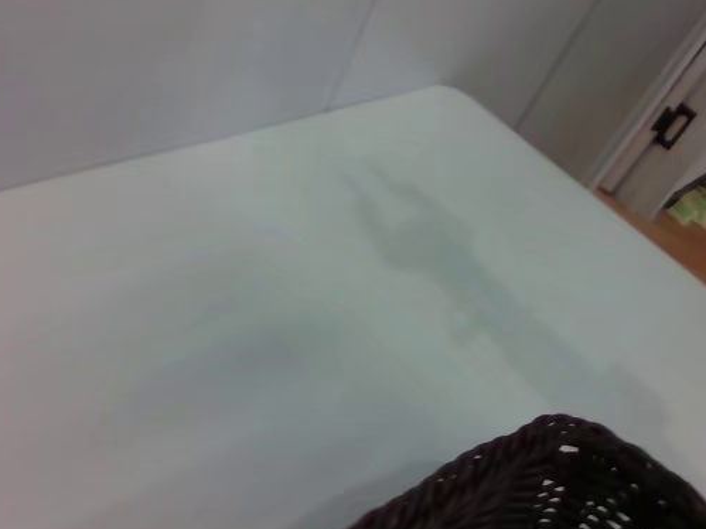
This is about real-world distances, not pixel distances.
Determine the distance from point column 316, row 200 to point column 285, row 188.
My estimate is 0.023 m.
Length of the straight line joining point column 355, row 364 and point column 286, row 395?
I'd say 0.053 m.
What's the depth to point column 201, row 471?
0.395 m from the camera.
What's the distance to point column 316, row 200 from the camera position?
Roughly 0.589 m.
